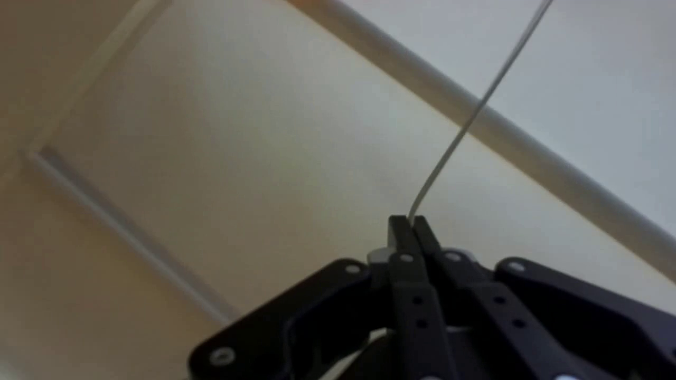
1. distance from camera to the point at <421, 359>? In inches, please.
2.9 in
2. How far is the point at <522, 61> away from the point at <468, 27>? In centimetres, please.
4.6 cm
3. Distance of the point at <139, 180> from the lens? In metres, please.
0.291 m
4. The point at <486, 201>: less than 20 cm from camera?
no
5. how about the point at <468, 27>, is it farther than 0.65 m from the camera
no
